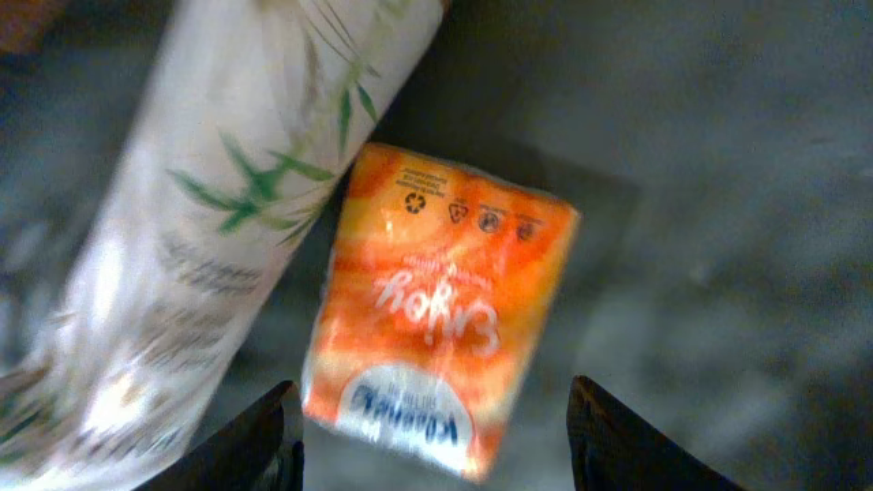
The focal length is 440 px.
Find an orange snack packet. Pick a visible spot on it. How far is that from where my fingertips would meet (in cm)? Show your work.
Where the fingertips would meet: at (433, 403), depth ~ 9.5 cm
Orange snack packet: at (453, 244), depth ~ 10.6 cm
Ahead = object depth - fingertip depth = 10.6 - 9.5 = 1.1 cm
Right of the fingertips ~ 0.5 cm
Down from the fingertips ~ -3.4 cm
Distance = sqrt(ahead**2 + right**2 + down**2) = sqrt(1.1**2 + 0.5**2 + (-3.4)**2) = 3.6 cm
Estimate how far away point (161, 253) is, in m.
0.09
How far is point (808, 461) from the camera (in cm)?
12.5
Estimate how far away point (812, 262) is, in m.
0.12
